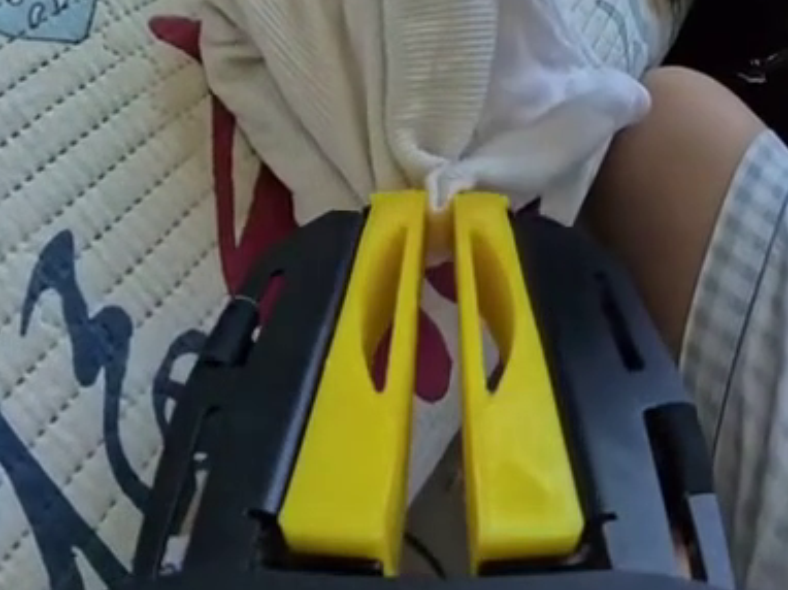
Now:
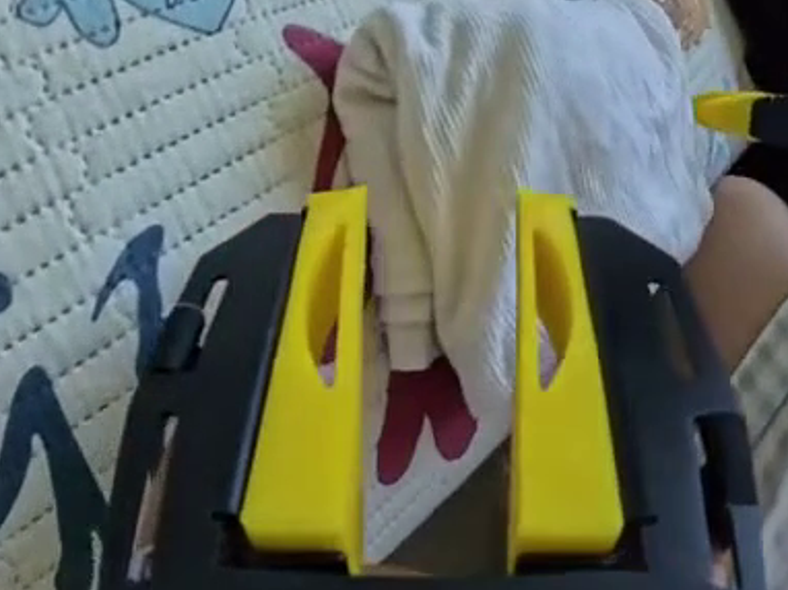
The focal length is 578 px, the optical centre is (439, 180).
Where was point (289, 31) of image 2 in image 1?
[155, 23]
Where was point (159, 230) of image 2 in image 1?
[68, 235]
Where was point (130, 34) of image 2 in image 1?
[2, 60]
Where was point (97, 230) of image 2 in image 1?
[8, 248]
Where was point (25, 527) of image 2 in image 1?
[7, 556]
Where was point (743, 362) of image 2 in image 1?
[713, 240]
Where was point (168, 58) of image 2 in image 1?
[42, 74]
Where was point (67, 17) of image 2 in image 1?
out of view
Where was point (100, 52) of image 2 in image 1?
out of view
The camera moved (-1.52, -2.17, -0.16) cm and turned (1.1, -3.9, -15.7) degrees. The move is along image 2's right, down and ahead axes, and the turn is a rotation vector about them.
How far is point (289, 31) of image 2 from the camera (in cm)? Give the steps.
Match in image 1: (155, 23)
Lens distortion: too large to triangulate
Depth ≈ 17.8 cm
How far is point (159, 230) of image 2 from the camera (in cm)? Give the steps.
Match in image 1: (68, 235)
Lens distortion: too large to triangulate
Depth ≈ 14.0 cm
